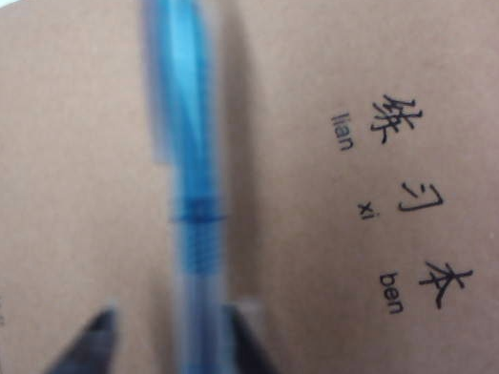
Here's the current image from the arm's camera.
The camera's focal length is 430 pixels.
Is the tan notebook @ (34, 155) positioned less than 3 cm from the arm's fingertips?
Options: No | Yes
No
